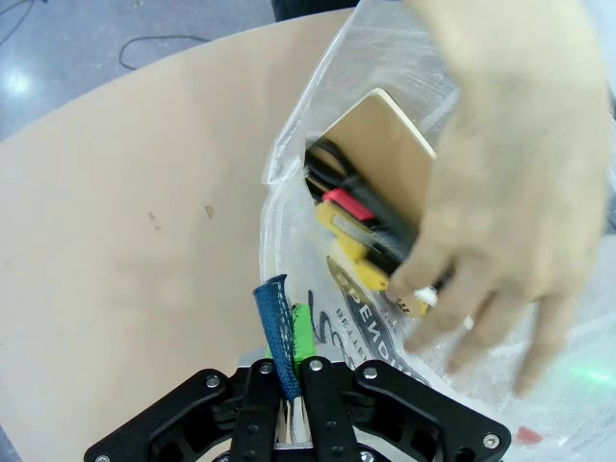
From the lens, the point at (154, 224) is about 12.6 in away.
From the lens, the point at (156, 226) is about 12.7 in away.
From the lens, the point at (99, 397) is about 11.5 in away.
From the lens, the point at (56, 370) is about 11.1 in away.
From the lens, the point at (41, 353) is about 11.1 in away.
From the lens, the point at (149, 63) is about 47.5 in away.
